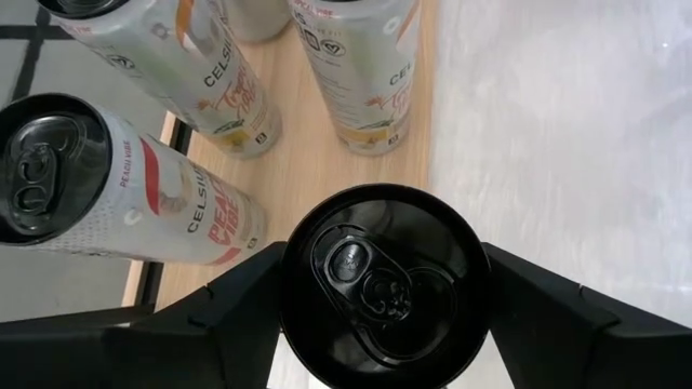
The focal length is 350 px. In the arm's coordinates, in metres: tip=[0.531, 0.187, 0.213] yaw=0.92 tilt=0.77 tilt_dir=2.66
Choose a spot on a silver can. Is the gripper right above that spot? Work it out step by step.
Silver can: at (359, 32)
Going straight down, the gripper lands at: (381, 259)
Error right in the picture ~ -0.004 m
Error up in the picture ~ 0.086 m
Picture right, in the arm's axes = (cos(yaw), sin(yaw)) = (cos(0.92), sin(0.92)) = (0.606, 0.796)
Picture up, in the arm's axes = (-sin(yaw), cos(yaw)) = (-0.796, 0.606)
Move = error right * picture right + error up * picture up = -0.004 * (0.606, 0.796) + 0.086 * (-0.796, 0.606) = (-0.071, 0.049) m
New position = tip + move = (0.531, 0.187) + (-0.071, 0.049) = (0.460, 0.236) m
Distance to move = sqrt((-0.071)**2 + 0.049**2) = 0.086 m
Lined up (within 0.02 m)? 0.086 >= 0.02, so no
